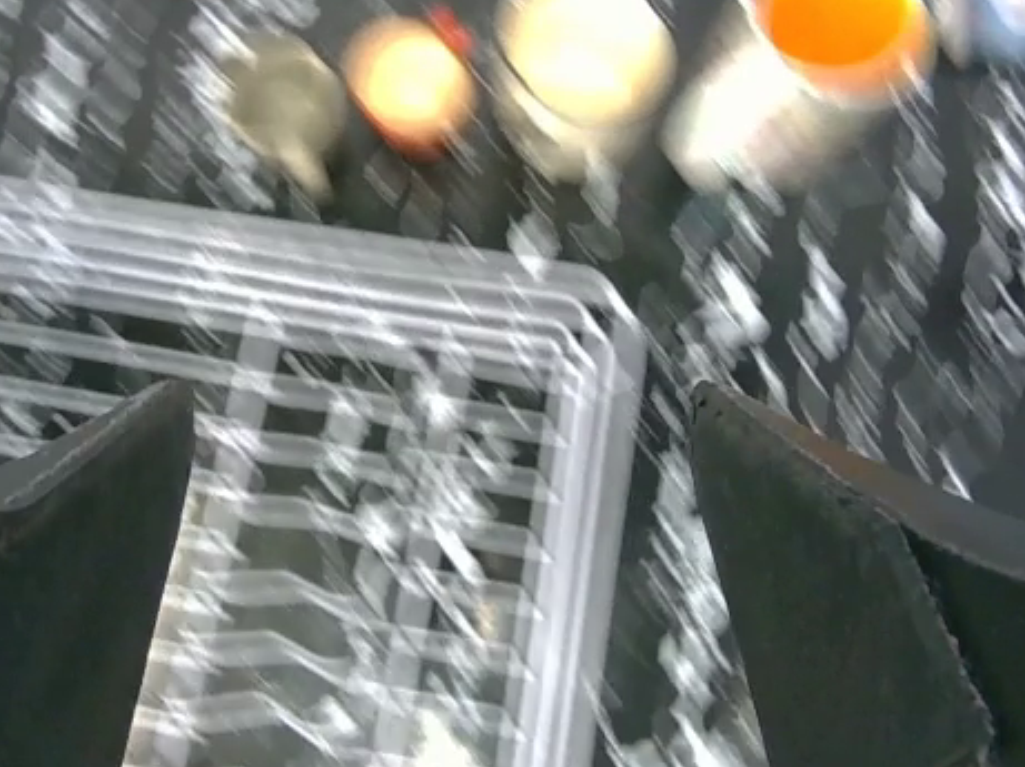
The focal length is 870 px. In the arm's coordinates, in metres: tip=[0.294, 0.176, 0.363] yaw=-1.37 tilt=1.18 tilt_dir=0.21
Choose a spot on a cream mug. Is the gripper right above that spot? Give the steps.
Cream mug: pixel (581, 50)
Going straight down, the gripper lands at: (458, 519)
Gap right in the image ≈ 0.071 m
Gap up in the image ≈ 0.247 m
Image right, in the arm's axes = (cos(yaw), sin(yaw)) = (cos(-1.37), sin(-1.37)) = (0.199, -0.980)
Image up, in the arm's axes = (-sin(yaw), cos(yaw)) = (0.980, 0.199)
Move = gap right × image right + gap up × image up = 0.071 × (0.199, -0.980) + 0.247 × (0.980, 0.199) = (0.256, -0.020) m
Target = tip + move = (0.294, 0.176) + (0.256, -0.020) = (0.550, 0.156) m
Distance to move = √(0.256² + (-0.020)²) = 0.257 m
Lined up (within 0.02 m)? 0.257 ≥ 0.02, so no
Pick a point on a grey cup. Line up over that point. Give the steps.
Grey cup: pixel (281, 98)
Going straight down, the gripper lands at: (458, 519)
Gap right in the image ≈ -0.102 m
Gap up in the image ≈ 0.237 m
Image right, in the arm's axes = (cos(yaw), sin(yaw)) = (cos(-1.37), sin(-1.37)) = (0.199, -0.980)
Image up, in the arm's axes = (-sin(yaw), cos(yaw)) = (0.980, 0.199)
Move = gap right × image right + gap up × image up = -0.102 × (0.199, -0.980) + 0.237 × (0.980, 0.199) = (0.212, 0.147) m
Target = tip + move = (0.294, 0.176) + (0.212, 0.147) = (0.506, 0.323) m
Distance to move = √(0.212² + 0.147²) = 0.258 m
Lined up before the move (within 0.02 m)? 0.258 ≥ 0.02, so no
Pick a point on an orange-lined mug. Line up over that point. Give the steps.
Orange-lined mug: pixel (814, 16)
Going straight down, the gripper lands at: (458, 519)
Gap right in the image ≈ 0.186 m
Gap up in the image ≈ 0.242 m
Image right, in the arm's axes = (cos(yaw), sin(yaw)) = (cos(-1.37), sin(-1.37)) = (0.199, -0.980)
Image up, in the arm's axes = (-sin(yaw), cos(yaw)) = (0.980, 0.199)
Move = gap right × image right + gap up × image up = 0.186 × (0.199, -0.980) + 0.242 × (0.980, 0.199) = (0.274, -0.134) m
Target = tip + move = (0.294, 0.176) + (0.274, -0.134) = (0.568, 0.042) m
Distance to move = √(0.274² + (-0.134)²) = 0.305 m
Lined up before the move (within 0.02 m)? 0.305 ≥ 0.02, so no
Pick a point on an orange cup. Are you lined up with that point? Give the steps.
Orange cup: pixel (407, 78)
Going straight down, the gripper lands at: (458, 519)
Gap right in the image ≈ -0.026 m
Gap up in the image ≈ 0.242 m
Image right, in the arm's axes = (cos(yaw), sin(yaw)) = (cos(-1.37), sin(-1.37)) = (0.199, -0.980)
Image up, in the arm's axes = (-sin(yaw), cos(yaw)) = (0.980, 0.199)
Move = gap right × image right + gap up × image up = -0.026 × (0.199, -0.980) + 0.242 × (0.980, 0.199) = (0.232, 0.074) m
Target = tip + move = (0.294, 0.176) + (0.232, 0.074) = (0.526, 0.250) m
Distance to move = √(0.232² + 0.074²) = 0.244 m
Lined up (within 0.02 m)? 0.244 ≥ 0.02, so no
